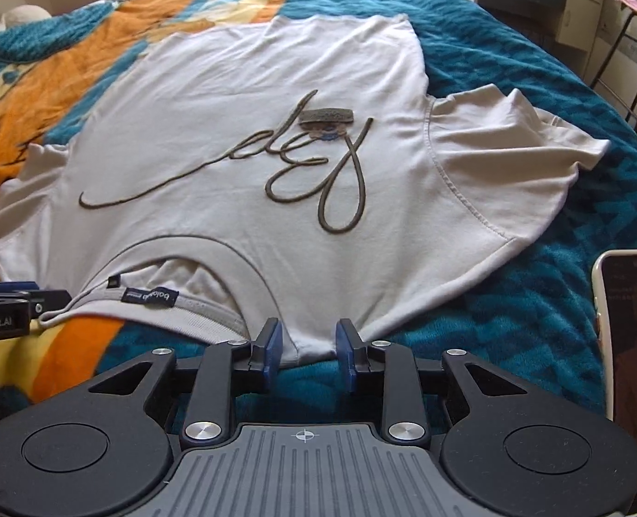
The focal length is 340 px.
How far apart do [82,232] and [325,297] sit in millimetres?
210

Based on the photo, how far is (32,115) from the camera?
0.441 metres

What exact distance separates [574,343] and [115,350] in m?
0.230

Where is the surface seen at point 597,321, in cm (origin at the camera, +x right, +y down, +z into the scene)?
(15.9, 3.6, 14.6)

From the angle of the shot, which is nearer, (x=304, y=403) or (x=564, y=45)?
(x=304, y=403)

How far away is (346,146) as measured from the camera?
259 millimetres

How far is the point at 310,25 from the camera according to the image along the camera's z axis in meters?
0.452

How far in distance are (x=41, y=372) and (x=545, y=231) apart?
0.308 meters

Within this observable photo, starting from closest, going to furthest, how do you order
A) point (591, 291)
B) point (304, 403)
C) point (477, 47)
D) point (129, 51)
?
point (304, 403)
point (591, 291)
point (477, 47)
point (129, 51)

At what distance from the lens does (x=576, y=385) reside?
0.394 feet

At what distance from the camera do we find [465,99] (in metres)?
0.286

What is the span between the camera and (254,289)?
7.01 inches

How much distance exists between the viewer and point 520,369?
0.129 meters

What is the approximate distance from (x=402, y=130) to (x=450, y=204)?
0.291 ft

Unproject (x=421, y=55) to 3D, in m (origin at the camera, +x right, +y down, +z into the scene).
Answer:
(0.119, -0.230, 0.330)

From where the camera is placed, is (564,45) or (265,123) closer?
(265,123)

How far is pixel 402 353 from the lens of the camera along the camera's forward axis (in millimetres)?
91

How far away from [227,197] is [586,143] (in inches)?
11.53

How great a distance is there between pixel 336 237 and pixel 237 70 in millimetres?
294

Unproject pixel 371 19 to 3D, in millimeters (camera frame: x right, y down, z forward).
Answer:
(90, -394, 464)

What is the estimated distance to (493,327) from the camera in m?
0.147

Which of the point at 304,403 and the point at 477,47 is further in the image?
the point at 477,47

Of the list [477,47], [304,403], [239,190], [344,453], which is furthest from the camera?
[477,47]
